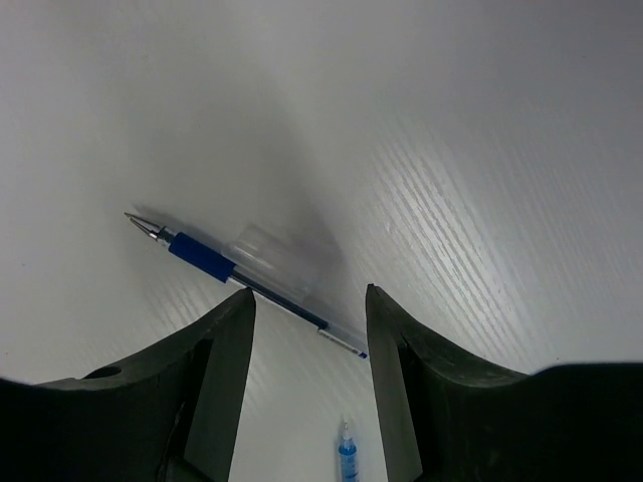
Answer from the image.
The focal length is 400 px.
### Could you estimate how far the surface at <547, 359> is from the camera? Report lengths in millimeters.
186 mm

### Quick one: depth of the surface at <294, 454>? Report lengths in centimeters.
19.9 cm

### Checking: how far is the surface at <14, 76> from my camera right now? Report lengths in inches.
6.9 in

